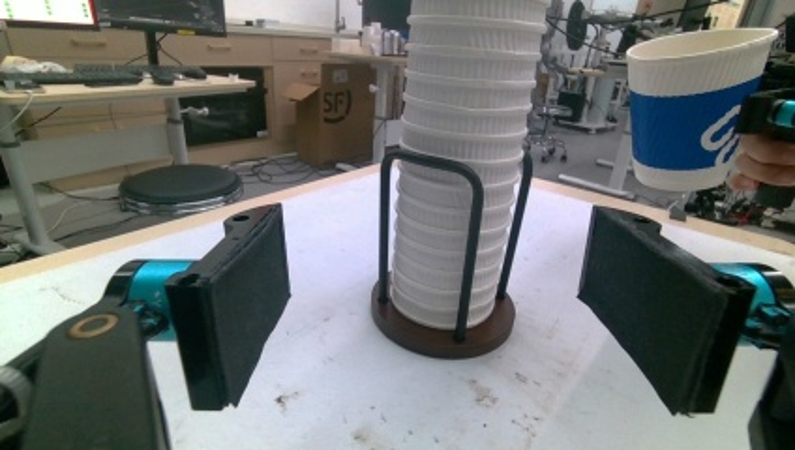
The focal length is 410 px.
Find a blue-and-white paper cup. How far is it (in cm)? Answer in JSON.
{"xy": [694, 70], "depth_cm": 23.6}
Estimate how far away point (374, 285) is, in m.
0.338
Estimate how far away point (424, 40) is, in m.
0.218
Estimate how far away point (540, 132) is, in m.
3.779
